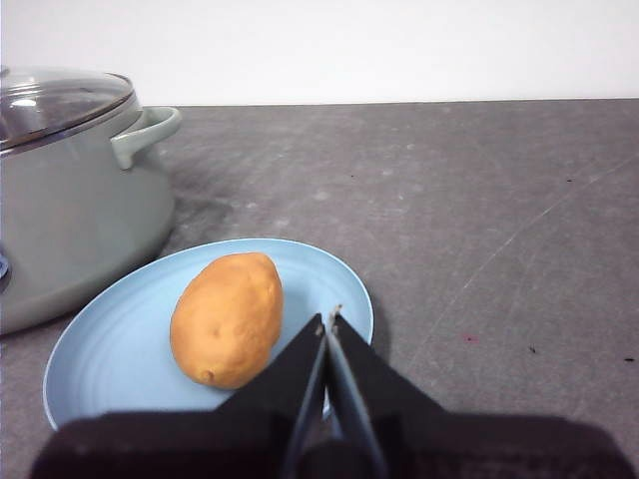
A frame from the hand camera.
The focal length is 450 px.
How wide does the hand have to open to take the potato? Give it in cm.
6.4 cm
Taking depth into account, what's the distance between the plate @ (120, 338) and the potato @ (227, 317)? Give it in cm.
10.9 cm
Which is at less depth: the potato or the plate?
the potato
